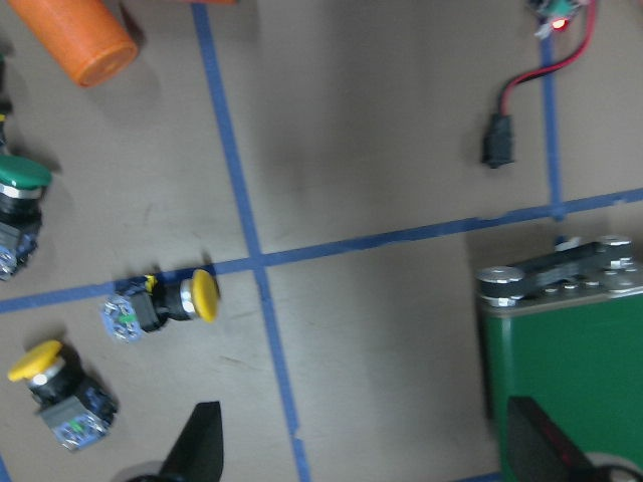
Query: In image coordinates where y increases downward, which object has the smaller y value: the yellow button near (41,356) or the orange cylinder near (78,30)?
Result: The orange cylinder
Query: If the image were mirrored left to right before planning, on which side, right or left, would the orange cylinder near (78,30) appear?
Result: Right
